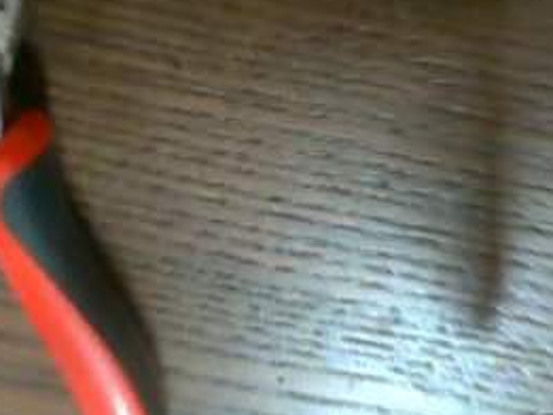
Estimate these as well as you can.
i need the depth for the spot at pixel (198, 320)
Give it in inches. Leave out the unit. 4.3
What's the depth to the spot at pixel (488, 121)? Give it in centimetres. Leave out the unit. 9.5
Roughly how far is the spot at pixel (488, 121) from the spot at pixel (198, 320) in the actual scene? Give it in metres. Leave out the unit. 0.053
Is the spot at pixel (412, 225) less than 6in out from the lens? yes
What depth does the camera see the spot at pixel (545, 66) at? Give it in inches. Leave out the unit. 3.6
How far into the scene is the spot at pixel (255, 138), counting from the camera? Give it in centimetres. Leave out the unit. 9.6
